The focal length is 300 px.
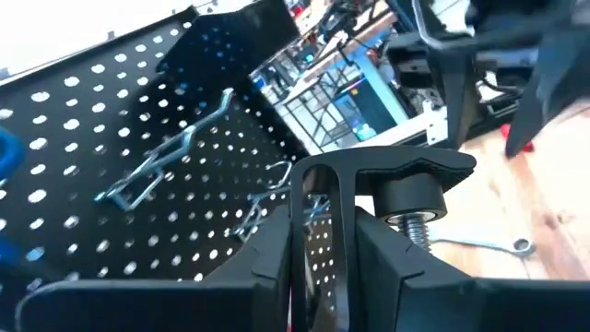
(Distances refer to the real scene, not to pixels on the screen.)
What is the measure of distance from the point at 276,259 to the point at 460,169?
73 mm

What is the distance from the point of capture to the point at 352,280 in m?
0.09

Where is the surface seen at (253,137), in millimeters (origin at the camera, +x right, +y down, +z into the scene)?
(-51, -36, 353)

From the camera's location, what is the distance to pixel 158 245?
0.760 feet

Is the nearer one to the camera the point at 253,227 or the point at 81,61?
the point at 81,61

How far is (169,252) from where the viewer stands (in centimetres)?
23.7

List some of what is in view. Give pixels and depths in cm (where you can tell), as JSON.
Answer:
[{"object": "black clamp", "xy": [369, 198]}, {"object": "bare metal hooks", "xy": [165, 152], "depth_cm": 25.4}]

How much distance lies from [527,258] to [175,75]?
40.7 centimetres

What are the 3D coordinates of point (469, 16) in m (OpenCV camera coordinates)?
(0.124, -0.109, 0.211)

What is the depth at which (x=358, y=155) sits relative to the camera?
100 millimetres

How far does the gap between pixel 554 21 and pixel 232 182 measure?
276mm

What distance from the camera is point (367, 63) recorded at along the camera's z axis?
76.79 inches

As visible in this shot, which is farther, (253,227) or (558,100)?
(253,227)

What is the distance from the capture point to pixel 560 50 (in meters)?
0.17

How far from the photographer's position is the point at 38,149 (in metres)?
0.19

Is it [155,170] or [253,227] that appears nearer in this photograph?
[155,170]

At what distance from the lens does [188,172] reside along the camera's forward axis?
271 mm
